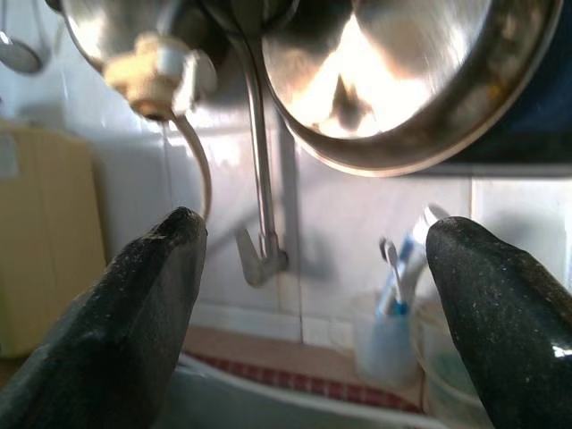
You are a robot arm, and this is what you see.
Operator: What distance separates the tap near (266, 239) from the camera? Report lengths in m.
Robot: 0.422m
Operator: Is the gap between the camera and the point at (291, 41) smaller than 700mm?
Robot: Yes
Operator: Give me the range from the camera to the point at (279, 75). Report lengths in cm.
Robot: 36.4cm
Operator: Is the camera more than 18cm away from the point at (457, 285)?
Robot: No
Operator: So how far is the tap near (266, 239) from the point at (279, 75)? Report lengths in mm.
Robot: 182mm
